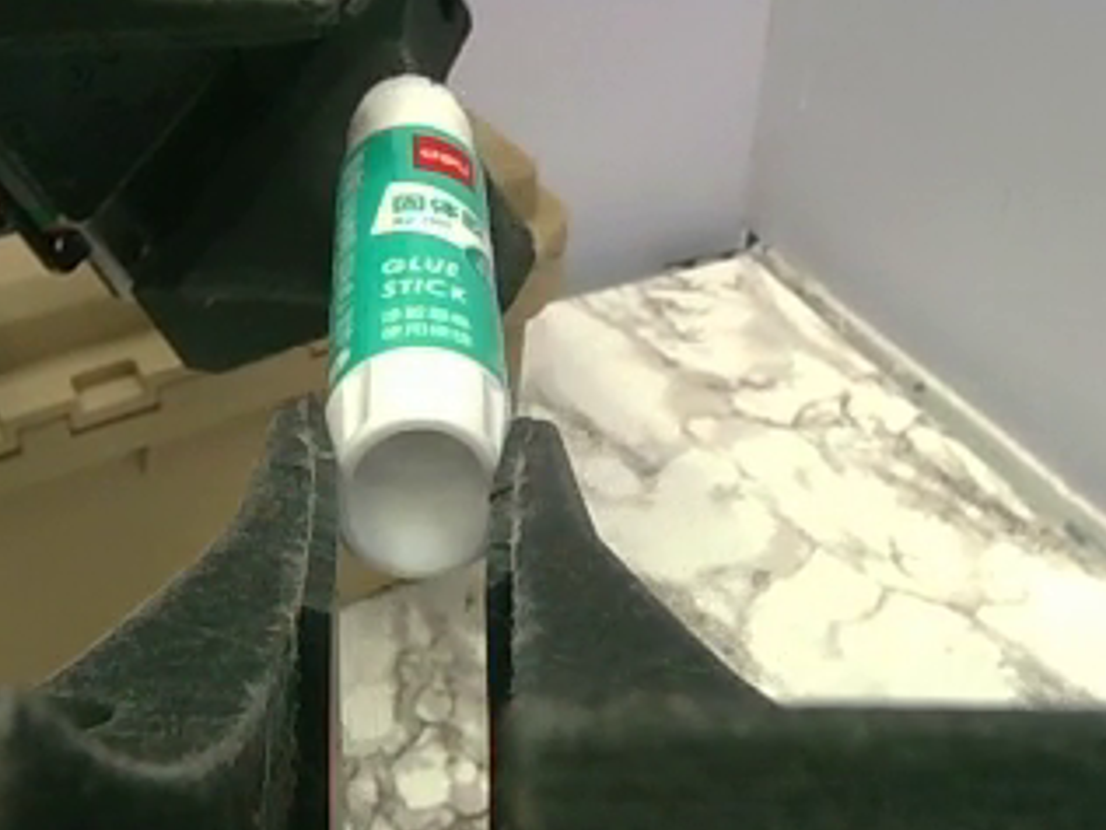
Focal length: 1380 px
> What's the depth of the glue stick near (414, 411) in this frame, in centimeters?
13.1
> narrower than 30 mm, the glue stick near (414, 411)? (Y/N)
Y
